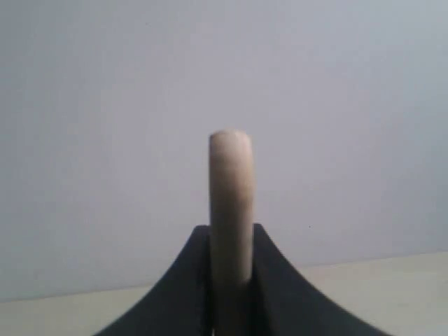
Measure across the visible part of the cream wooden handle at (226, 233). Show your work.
True size ≈ 1.1 cm
Edges: (211, 233), (253, 233)
Size in the image = 253 - 211 = 42 px
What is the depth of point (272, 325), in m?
0.064
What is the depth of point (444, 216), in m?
0.633
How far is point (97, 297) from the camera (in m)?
0.573
